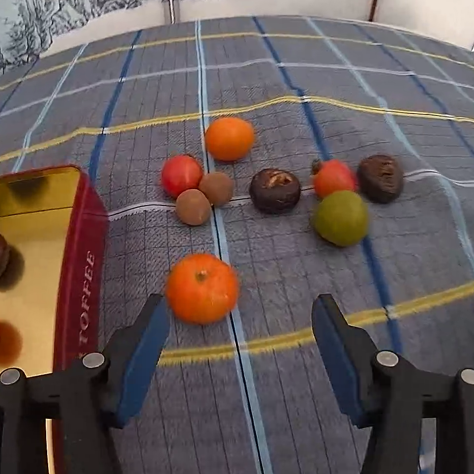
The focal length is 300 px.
The breadth of the orange located at column 229, row 135 is about 4.0 cm.
The breadth of the dark brown wrinkled fruit located at column 275, row 191 is about 3.7 cm.
The dark brown wrinkled fruit located at column 275, row 191 and the orange located at column 229, row 135 are 6.2 cm apart.
